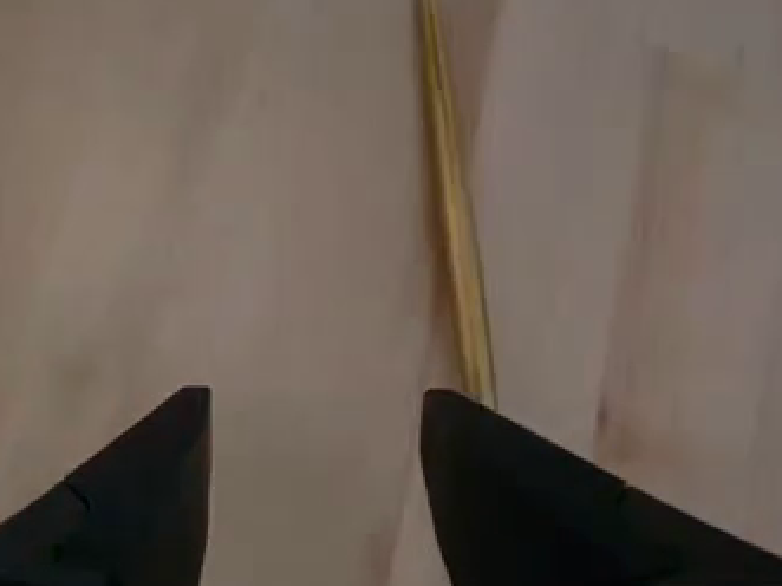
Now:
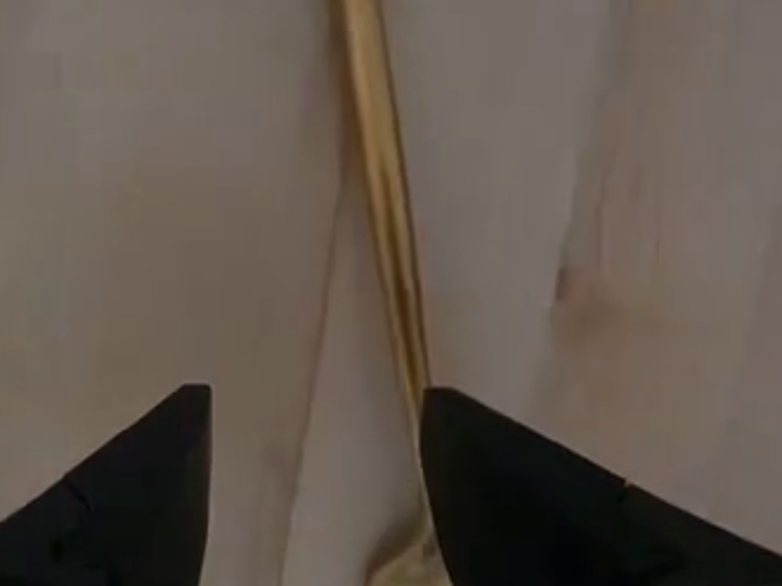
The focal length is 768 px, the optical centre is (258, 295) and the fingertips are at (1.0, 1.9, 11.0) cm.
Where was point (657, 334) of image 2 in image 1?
[677, 469]
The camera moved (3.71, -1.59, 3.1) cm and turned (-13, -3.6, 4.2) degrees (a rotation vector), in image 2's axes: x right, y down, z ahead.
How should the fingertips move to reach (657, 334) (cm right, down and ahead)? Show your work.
Match in image 1: (677, 469)
Lens distortion: small
With the camera's turn undone = (677, 469) rotated by (13, 3.6, -4.2) degrees = (738, 262)
Shift in x = 738 - 657 = 81 px
Pixels from centre = 738 - 258 = 480 px
Depth = (focal length · move right - pixels from centre · move ahead) / shift = (768 · 3.71 - 480 · 3.1) / 81 = (2849.28 - 1488) / 81 = 1361.28 / 81 = 16.8 cm
Right of the camera = (x - centre x) · depth / focal length = (657 - 258) · 16.8 / 768 = 8.7 cm
Down from the camera = (y - centre y) · depth / focal length = (334 - 295) · 16.8 / 768 = 0.9 cm
Offset = (right, down, depth) - fingertips = (8.7, 0.9, 16.8) - (1.0, 1.9, 11.0) = (7.7, -1.0, 5.8) cm
Between the fingers? no
